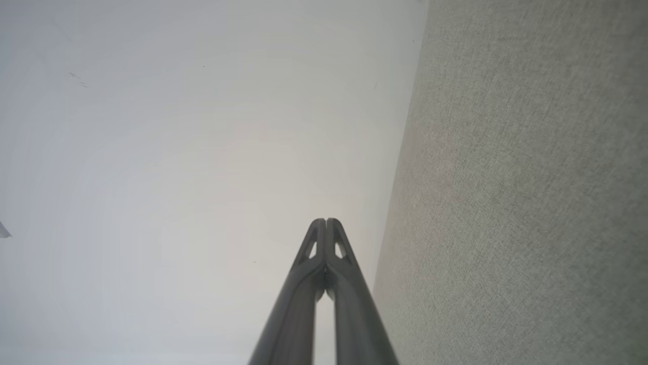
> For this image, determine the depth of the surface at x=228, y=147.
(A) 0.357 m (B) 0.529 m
(B) 0.529 m
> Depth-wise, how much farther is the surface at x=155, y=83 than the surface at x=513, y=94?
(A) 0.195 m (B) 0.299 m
(B) 0.299 m
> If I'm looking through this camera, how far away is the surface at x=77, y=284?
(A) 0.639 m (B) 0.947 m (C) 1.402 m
(A) 0.639 m
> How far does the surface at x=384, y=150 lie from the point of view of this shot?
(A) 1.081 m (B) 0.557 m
(B) 0.557 m
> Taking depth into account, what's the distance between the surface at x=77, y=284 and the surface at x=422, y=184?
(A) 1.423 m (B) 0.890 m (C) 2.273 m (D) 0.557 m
(B) 0.890 m
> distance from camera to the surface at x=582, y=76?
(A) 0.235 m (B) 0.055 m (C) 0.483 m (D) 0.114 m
(D) 0.114 m
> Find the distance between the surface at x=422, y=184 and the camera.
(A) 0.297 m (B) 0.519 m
(A) 0.297 m
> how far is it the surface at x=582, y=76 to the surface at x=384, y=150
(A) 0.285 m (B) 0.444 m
(B) 0.444 m
